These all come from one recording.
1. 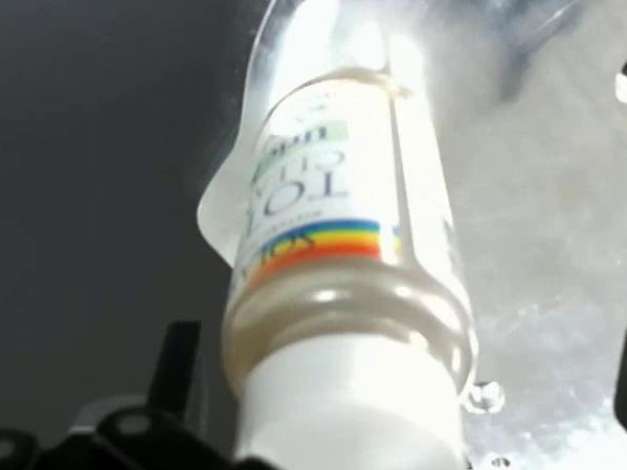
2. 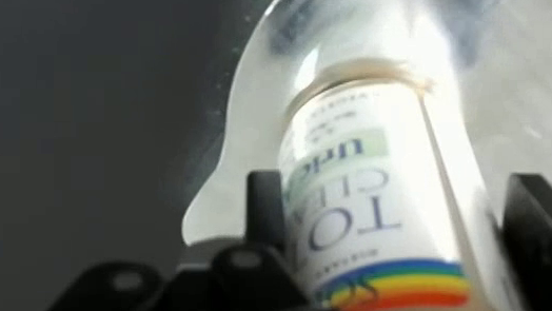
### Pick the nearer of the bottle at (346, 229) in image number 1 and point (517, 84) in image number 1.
The bottle at (346, 229) in image number 1

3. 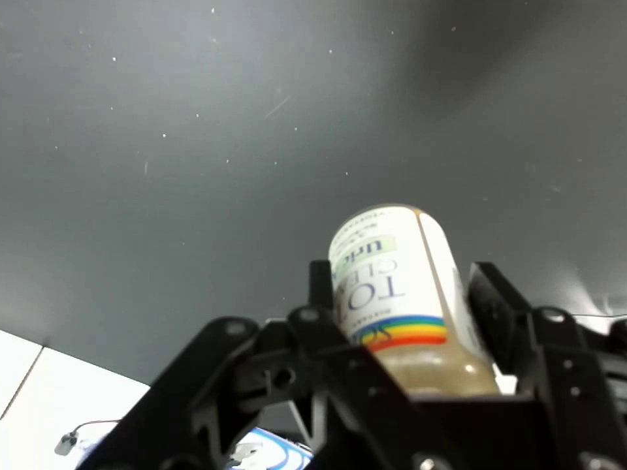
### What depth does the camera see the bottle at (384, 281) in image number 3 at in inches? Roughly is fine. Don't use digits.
Six inches

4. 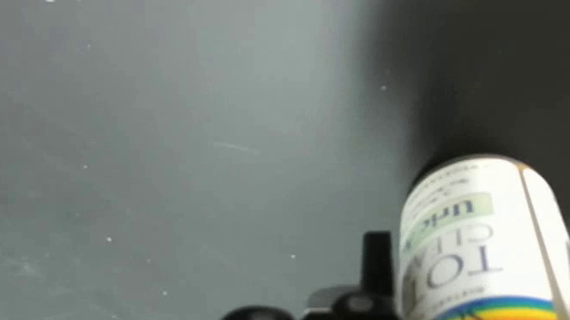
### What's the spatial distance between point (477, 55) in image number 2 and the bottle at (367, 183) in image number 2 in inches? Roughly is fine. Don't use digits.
Two inches

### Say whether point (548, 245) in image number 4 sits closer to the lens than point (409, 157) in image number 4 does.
Yes

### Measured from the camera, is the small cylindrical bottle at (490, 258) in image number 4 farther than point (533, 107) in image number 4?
No

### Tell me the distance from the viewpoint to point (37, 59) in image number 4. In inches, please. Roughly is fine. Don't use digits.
Eight inches

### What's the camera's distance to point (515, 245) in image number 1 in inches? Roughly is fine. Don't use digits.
Nine inches

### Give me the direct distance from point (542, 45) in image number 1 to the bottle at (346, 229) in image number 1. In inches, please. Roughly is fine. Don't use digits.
Three inches

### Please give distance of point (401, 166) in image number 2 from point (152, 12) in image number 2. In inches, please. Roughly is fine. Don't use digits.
Four inches

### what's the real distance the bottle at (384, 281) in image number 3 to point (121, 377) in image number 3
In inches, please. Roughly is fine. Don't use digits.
Twenty inches

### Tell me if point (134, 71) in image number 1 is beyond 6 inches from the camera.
Yes

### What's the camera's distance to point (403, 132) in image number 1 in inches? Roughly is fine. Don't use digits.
Seven inches

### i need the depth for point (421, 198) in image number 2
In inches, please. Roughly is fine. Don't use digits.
Six inches

